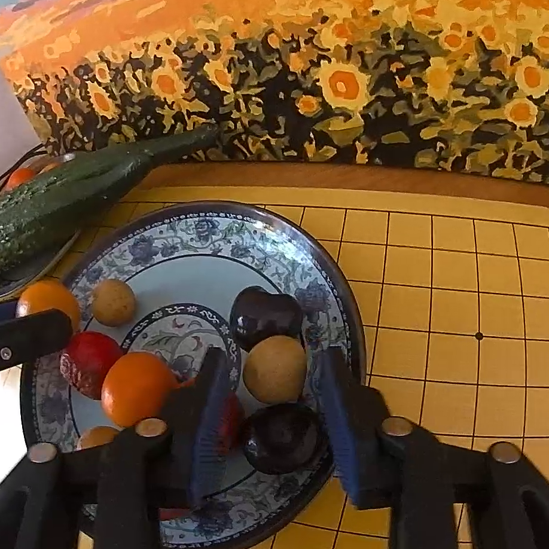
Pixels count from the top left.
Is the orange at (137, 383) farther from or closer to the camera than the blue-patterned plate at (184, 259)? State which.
Closer
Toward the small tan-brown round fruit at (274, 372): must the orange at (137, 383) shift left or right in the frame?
Right
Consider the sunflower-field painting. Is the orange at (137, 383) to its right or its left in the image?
Left
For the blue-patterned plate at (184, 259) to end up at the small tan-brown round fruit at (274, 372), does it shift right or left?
Right
